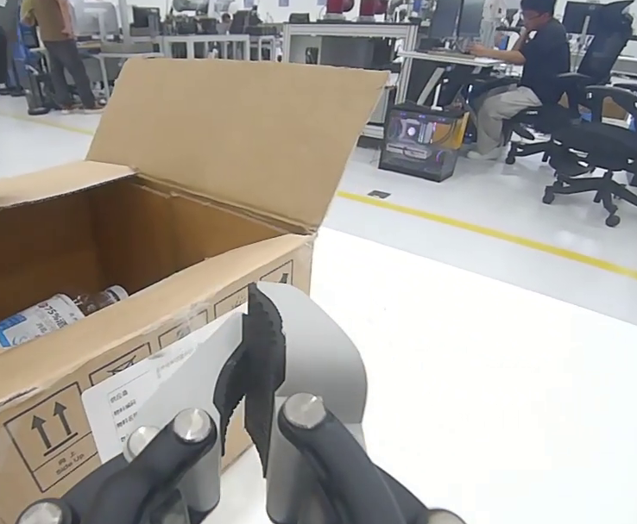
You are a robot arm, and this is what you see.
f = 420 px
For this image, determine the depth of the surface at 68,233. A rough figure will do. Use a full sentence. The scene depth at the surface at 68,233 is 37 cm.
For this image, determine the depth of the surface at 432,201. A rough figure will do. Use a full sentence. The scene depth at the surface at 432,201 is 264 cm.
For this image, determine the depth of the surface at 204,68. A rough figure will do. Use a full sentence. The scene depth at the surface at 204,68 is 35 cm.
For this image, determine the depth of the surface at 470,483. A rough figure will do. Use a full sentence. The scene depth at the surface at 470,483 is 31 cm.
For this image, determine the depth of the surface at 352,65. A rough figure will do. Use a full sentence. The scene depth at the surface at 352,65 is 387 cm.
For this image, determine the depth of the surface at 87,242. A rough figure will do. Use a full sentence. The scene depth at the surface at 87,242 is 39 cm.
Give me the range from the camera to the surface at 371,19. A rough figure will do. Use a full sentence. The surface at 371,19 appears at a camera distance of 346 cm.
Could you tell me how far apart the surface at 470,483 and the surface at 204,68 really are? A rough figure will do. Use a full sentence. The surface at 470,483 and the surface at 204,68 sit about 39 cm from each other.
